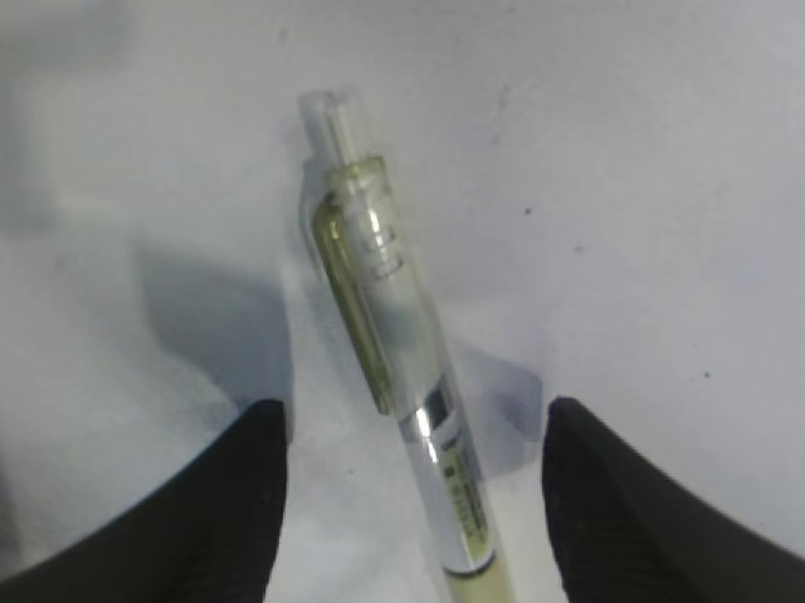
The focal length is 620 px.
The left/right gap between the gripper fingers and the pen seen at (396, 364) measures 3 mm to the left.
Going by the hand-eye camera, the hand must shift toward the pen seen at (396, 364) up.
